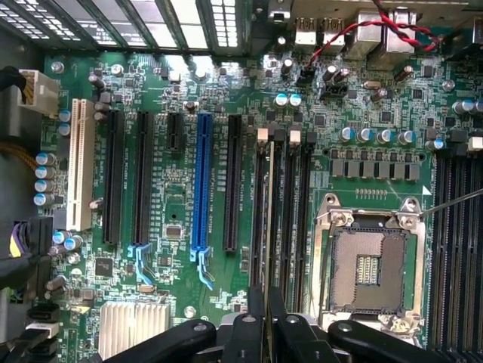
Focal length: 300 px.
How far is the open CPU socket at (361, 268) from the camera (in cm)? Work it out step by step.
True span ≈ 7.7 cm
Edges: (312, 267), (423, 271)
Span in the image = √((423 − 312)² + (271 − 267)²) = 111 px
Depth = focal length × true span ÷ span in the image = 300 × 7.7 ÷ 111 = 20.8 cm
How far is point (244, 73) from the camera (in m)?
0.206
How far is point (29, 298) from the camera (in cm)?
18.5
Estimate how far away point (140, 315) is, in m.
0.199
